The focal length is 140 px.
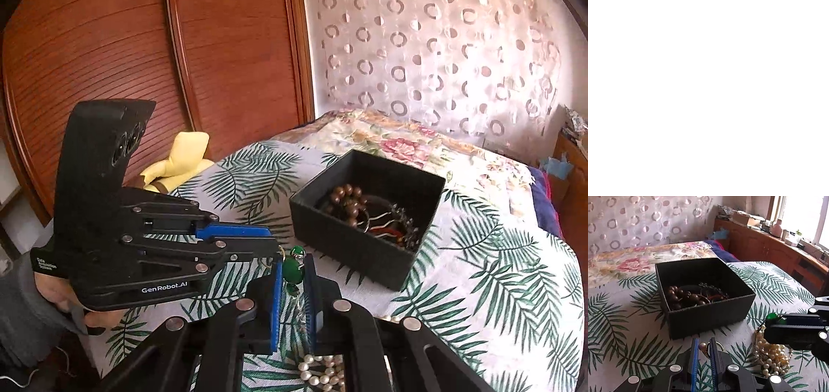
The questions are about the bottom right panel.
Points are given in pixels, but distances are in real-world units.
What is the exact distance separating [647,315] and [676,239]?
2.011 m

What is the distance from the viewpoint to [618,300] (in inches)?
8.64

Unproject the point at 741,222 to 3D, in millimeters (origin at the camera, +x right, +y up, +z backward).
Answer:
(445, 982, -1639)

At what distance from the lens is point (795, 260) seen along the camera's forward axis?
3.659ft

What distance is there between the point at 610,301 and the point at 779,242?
148.8 centimetres

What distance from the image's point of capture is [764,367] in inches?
5.85

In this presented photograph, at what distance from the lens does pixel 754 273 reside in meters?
0.372

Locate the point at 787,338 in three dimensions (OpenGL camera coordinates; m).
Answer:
(0.061, -0.033, -0.087)

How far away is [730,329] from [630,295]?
0.198 meters

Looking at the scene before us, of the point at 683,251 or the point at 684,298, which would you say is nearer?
the point at 684,298

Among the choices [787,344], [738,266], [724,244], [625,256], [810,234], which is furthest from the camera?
[724,244]

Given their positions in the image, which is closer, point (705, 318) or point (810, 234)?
point (705, 318)

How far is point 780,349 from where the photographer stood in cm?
16.1

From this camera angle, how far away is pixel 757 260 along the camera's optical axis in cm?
154.4

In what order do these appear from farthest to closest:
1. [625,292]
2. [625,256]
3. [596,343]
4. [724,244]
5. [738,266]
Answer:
[724,244]
[625,256]
[738,266]
[625,292]
[596,343]

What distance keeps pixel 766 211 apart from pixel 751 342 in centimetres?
210.4

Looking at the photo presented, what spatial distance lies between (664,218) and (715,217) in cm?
85.7

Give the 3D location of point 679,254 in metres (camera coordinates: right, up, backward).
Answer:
(-0.249, 0.346, -1.126)

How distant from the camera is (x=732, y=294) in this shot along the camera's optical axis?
241 millimetres

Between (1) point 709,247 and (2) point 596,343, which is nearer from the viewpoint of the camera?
(2) point 596,343

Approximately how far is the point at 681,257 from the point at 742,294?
0.950 metres

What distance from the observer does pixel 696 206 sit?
5.746 feet

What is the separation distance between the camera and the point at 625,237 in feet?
5.033
